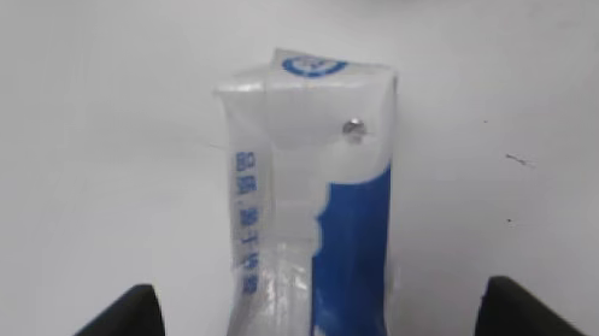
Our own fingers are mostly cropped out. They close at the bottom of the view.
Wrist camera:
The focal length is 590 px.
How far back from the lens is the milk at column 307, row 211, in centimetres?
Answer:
11.7
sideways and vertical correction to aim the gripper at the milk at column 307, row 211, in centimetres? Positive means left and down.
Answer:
(+0.3, -2.4)
